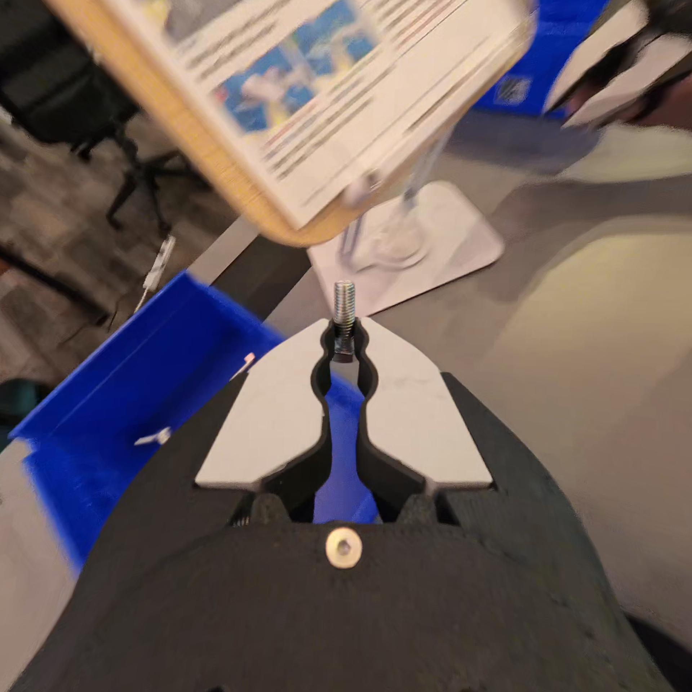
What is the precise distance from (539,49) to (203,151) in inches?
19.28

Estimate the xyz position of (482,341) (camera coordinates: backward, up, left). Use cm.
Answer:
(-32.1, 0.5, -15.0)

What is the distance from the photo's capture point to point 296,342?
10.8 centimetres

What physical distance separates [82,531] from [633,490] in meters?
0.44

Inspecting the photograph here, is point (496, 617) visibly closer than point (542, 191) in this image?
Yes

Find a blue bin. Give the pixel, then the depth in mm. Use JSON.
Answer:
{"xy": [123, 374], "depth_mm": 310}

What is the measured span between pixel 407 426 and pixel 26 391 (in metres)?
1.86

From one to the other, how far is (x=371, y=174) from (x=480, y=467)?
0.20 meters

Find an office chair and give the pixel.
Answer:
(123, 149)

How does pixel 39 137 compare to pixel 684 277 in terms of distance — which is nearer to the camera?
pixel 684 277

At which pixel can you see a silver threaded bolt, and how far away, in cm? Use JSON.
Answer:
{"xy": [344, 301], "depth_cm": 12.8}

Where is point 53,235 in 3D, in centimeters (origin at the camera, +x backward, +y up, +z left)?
(-189.0, 72.2, 190.7)

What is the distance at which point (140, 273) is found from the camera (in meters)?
1.57

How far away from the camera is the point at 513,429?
0.914ft

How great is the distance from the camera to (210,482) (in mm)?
62

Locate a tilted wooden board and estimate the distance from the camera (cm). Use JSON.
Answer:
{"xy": [209, 142], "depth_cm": 17.7}

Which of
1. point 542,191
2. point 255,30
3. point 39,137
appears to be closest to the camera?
point 255,30

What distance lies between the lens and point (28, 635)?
0.960 feet

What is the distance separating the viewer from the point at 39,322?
155.9cm

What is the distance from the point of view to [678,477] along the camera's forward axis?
0.24 meters

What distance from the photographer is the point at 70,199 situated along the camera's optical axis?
204.4 cm
